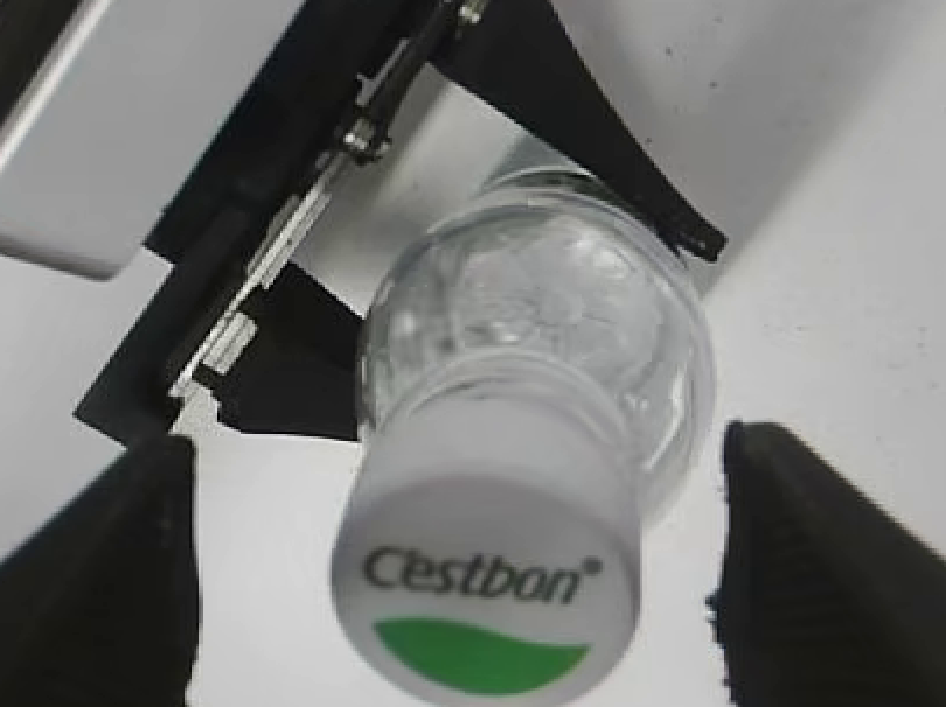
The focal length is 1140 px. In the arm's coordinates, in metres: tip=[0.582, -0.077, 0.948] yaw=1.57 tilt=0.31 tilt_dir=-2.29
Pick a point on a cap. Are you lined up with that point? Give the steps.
Cap: pixel (482, 582)
Where the gripper would land: (459, 521)
Offset right in the image ~ 0.004 m
Offset up in the image ~ -0.002 m
Image right, in the arm's axes = (cos(yaw), sin(yaw)) = (cos(1.57), sin(1.57)) = (0.001, 1.000)
Image up, in the arm's axes = (-sin(yaw), cos(yaw)) = (-1.000, 0.001)
Move = offset right * image right + offset up * image up = 0.004 * (0.001, 1.000) + (-0.002) * (-1.000, 0.001) = (0.002, 0.004) m
Target = tip + move = (0.582, -0.077) + (0.002, 0.004) = (0.584, -0.073) m
Length of the move = sqrt(0.002**2 + 0.004**2) = 0.004 m
Lined up (within 0.02 m)? 0.004 < 0.02, so yes
